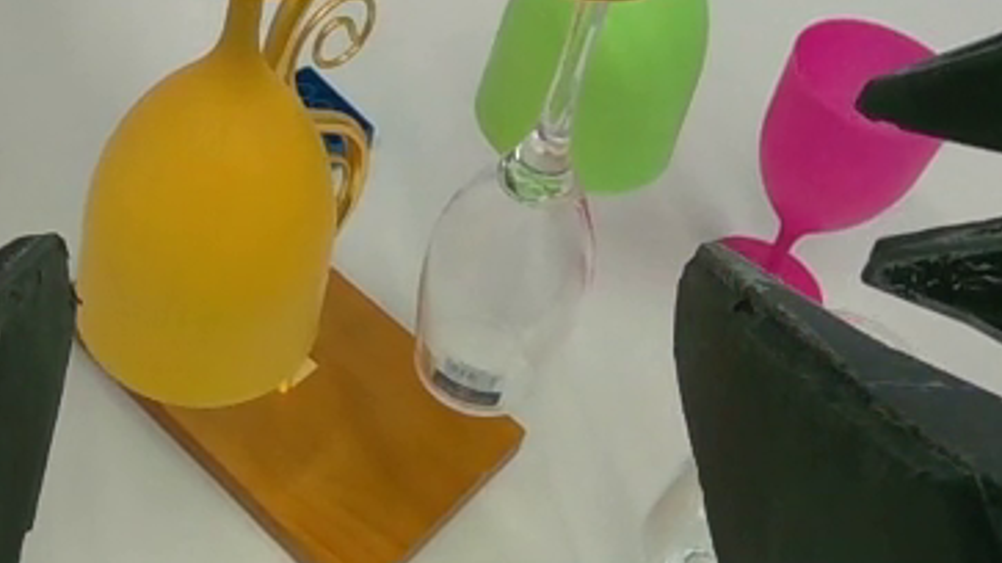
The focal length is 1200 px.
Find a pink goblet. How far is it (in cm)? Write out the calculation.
Location: (843, 161)
Edges: (764, 125), (908, 189)
Size in the image = √((908 − 764)² + (189 − 125)²) = 158 px
Real size ≈ 7.1 cm
Depth = focal length × real size ÷ size in the image = 1200 × 7.1 ÷ 158 = 53.9 cm
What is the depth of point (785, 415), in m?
0.109
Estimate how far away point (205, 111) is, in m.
0.331
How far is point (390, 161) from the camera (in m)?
0.714
